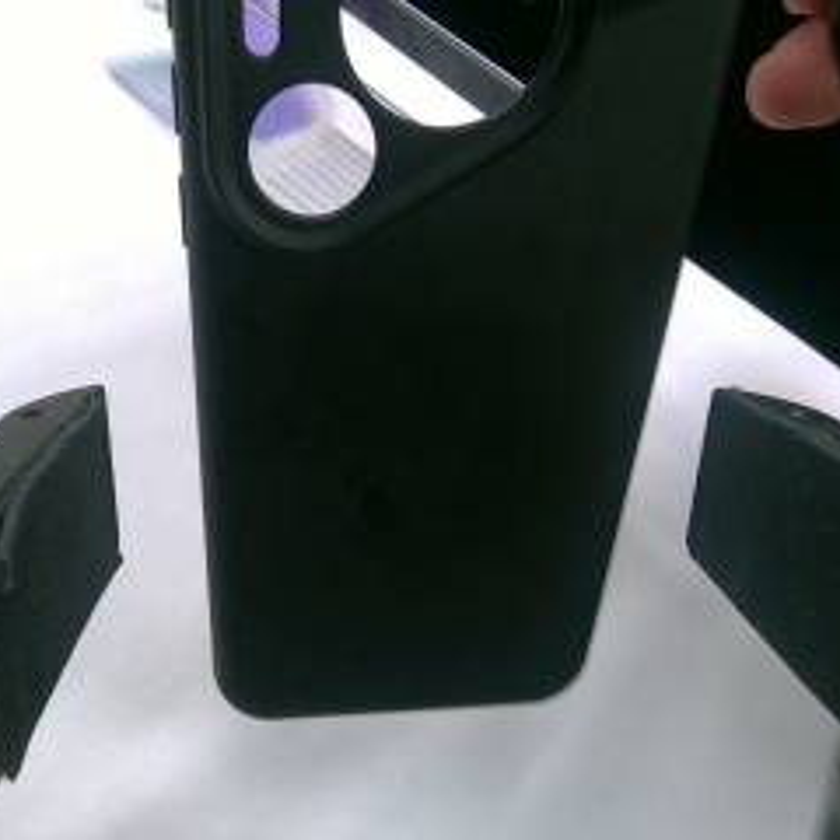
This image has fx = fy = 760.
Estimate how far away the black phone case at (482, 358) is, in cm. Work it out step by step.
Real size ~ 7.3 cm
Edge pixels: (197, 358), (656, 358)
Apparent size = 656 - 197 = 459 px
Depth = focal length * real size / apparent size = 760 * 7.3 / 459 = 12.1 cm
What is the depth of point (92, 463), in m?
0.087
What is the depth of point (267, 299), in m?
0.113
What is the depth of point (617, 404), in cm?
12.6
